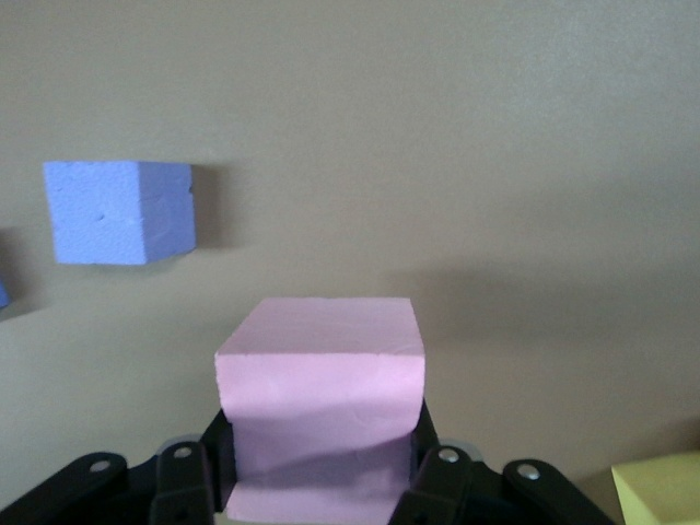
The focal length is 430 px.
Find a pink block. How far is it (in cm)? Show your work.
Location: (319, 376)
Edge pixels: (224, 411), (419, 411)
Apparent size = 419 - 224 = 195 px
True size ≈ 5.9 cm
Depth = focal length * true size / apparent size = 430 * 5.9 / 195 = 13.0 cm
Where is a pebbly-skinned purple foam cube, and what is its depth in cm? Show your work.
Location: (120, 212)
Edge pixels: (119, 161), (120, 264)
Apparent size = sqrt((120 - 119)^2 + (264 - 161)^2) = 103 px
True size ≈ 5.7 cm
Depth = focal length * true size / apparent size = 430 * 5.7 / 103 = 23.8 cm
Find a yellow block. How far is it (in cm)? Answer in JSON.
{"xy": [657, 489], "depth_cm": 26.3}
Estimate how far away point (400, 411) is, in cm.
12.6
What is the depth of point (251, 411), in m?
0.128
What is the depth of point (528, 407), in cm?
29.3
